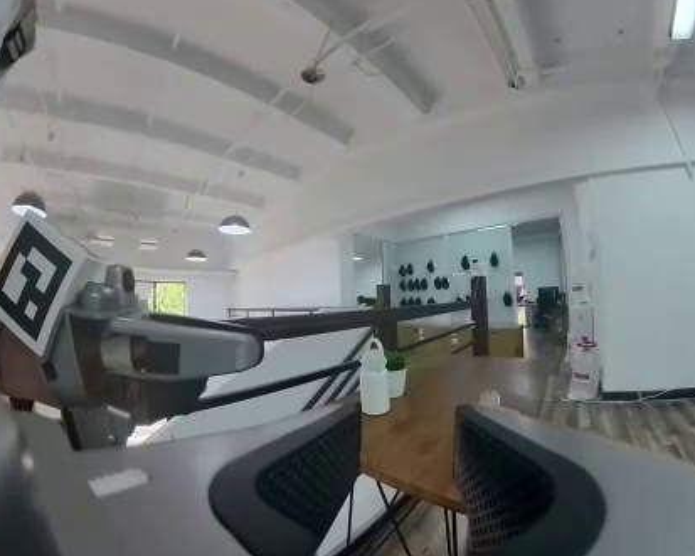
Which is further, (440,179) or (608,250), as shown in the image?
(440,179)

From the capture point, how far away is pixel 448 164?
2718 millimetres

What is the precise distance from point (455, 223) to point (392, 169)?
1.878 meters

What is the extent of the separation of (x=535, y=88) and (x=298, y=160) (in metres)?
3.901

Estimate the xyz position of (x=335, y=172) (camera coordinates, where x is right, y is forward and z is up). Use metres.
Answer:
(-0.244, 4.279, 1.801)

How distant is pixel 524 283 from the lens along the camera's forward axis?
5.762 m

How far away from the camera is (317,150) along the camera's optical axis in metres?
4.260

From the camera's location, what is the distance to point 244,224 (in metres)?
4.097

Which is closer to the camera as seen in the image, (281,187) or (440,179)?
(440,179)

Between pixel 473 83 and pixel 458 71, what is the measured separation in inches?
10.09

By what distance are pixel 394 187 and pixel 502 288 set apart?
8.170 feet

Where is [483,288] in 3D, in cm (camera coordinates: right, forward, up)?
(141.5, 241.0, -11.4)

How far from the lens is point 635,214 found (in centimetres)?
129.8

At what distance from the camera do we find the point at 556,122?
1783mm

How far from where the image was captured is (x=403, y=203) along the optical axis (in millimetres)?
3176

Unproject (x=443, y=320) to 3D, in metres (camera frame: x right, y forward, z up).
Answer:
(1.777, 4.502, -0.816)

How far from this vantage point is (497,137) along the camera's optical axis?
227.0cm

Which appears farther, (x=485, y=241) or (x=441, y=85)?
(x=485, y=241)

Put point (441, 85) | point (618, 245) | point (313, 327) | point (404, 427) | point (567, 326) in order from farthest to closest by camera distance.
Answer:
point (567, 326) → point (441, 85) → point (618, 245) → point (313, 327) → point (404, 427)

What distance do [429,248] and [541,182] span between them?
118.21 inches

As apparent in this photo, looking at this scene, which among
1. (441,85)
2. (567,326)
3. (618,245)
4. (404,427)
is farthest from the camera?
(567,326)

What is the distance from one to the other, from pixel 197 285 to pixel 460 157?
6.646 metres

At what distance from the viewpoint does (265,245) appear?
19.712 ft
